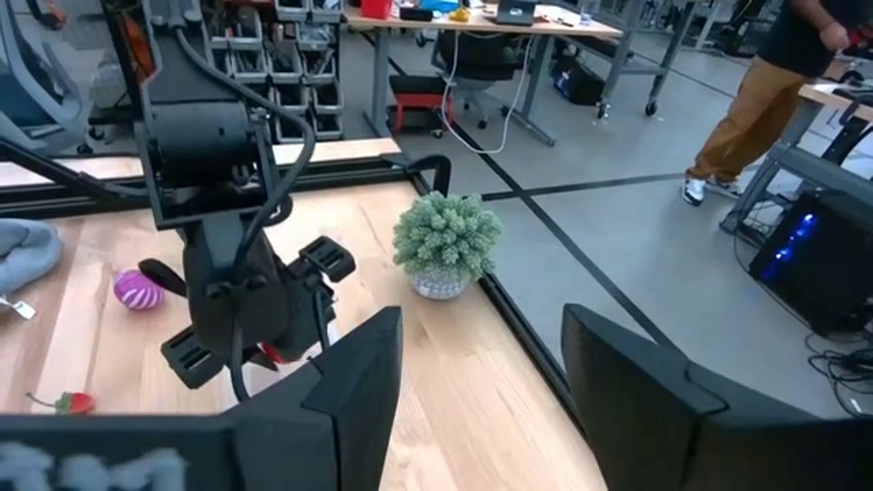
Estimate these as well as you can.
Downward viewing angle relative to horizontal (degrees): 39
